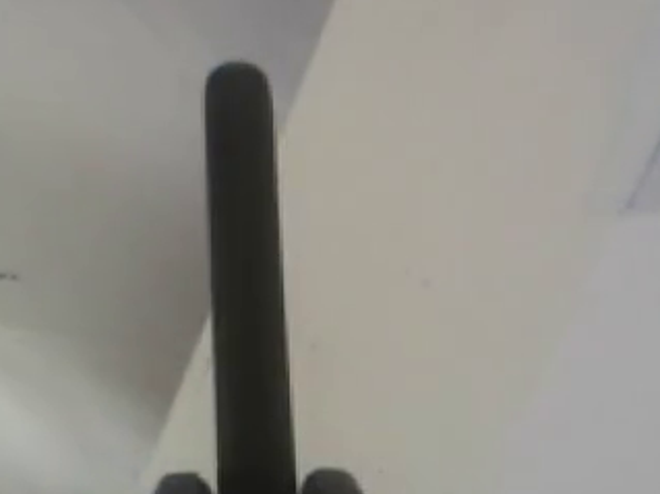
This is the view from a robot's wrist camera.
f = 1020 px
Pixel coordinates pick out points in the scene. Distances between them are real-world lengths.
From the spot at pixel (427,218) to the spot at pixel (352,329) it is 5.3 centimeters.
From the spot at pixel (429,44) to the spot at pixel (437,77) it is 1.9 centimeters.
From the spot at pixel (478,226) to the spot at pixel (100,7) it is 30.5 centimeters.
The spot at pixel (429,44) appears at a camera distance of 38.4 centimeters.
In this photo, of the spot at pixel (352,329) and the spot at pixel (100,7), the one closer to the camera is the spot at pixel (352,329).
